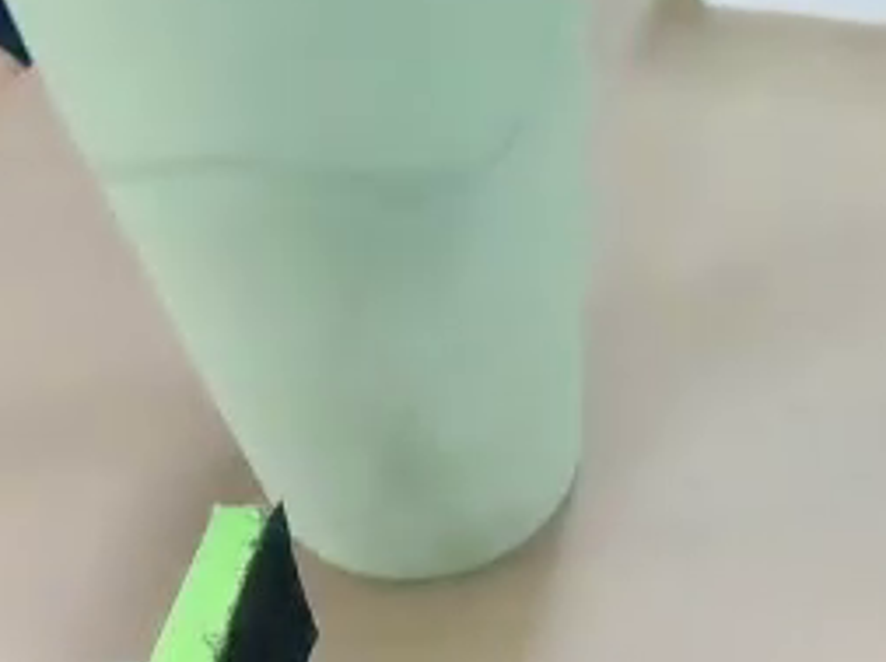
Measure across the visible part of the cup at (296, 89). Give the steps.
Real size ≈ 7.2 cm
Edge pixels: (47, 89), (586, 89)
Size in pixels = 586 - 47 = 539 px
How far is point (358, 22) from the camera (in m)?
0.133
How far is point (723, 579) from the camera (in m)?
0.222
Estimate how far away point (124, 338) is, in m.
0.287
